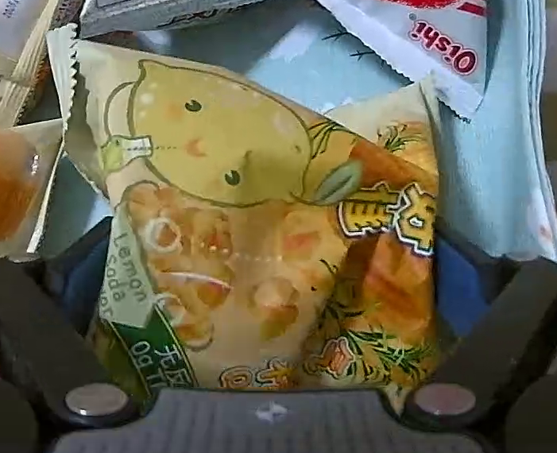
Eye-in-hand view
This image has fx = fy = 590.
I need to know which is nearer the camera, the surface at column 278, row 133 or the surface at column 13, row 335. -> surface at column 13, row 335
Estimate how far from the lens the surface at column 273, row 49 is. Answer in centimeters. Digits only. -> 22.5
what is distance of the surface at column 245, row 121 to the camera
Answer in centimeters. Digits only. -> 11.7
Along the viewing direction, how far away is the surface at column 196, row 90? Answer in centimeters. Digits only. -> 11.8
